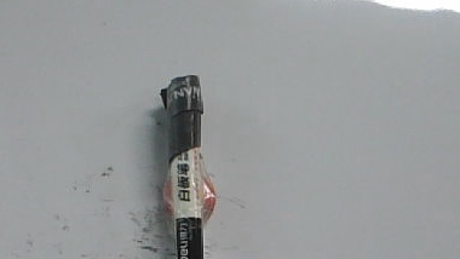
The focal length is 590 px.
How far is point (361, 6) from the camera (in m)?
0.374
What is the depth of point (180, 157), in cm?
31.7
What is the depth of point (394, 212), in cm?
35.0
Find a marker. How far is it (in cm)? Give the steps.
Position in the image: (189, 191)
Opposite edges: (166, 206), (214, 199)
Apparent size = sqrt((214 - 166)^2 + (206 - 199)^2) = 49 px
Real size ≈ 2.7 cm
Distance from the camera = focal length * real size / apparent size = 590 * 2.7 / 49 = 32.5 cm
